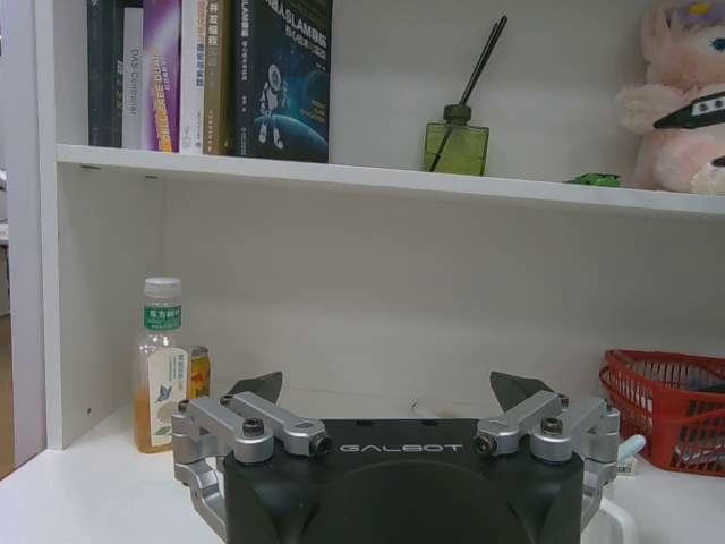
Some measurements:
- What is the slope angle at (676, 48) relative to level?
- About 75°.
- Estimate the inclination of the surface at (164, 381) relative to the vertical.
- About 3°.
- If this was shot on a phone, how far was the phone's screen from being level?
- About 82°.
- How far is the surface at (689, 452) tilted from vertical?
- About 7°.
